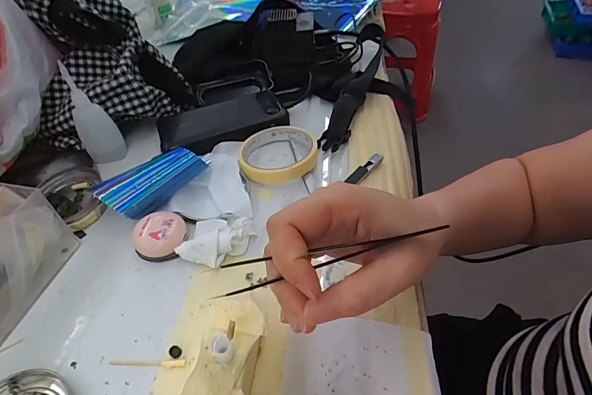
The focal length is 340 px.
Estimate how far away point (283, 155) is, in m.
0.373
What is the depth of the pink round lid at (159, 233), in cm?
32.1
